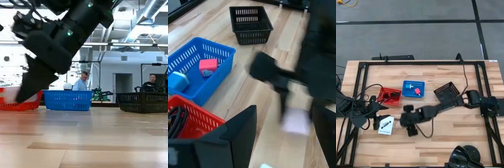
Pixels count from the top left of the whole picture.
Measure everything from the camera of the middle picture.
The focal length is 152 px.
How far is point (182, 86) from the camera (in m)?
0.316
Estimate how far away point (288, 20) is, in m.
0.585
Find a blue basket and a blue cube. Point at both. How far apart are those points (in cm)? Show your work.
Blue basket: at (192, 70), depth ≈ 37.1 cm
Blue cube: at (175, 80), depth ≈ 30.7 cm
Gap in the image plane ≈ 2.7 cm
Depth gap = 37.1 − 30.7 = 6.4 cm
Straight-line distance = √(gap in the image plane² + depth gap²) = √(2.7² + 6.4²) = 6.9 cm
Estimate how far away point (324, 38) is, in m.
0.178
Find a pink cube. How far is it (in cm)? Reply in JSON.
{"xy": [208, 67], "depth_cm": 34.1}
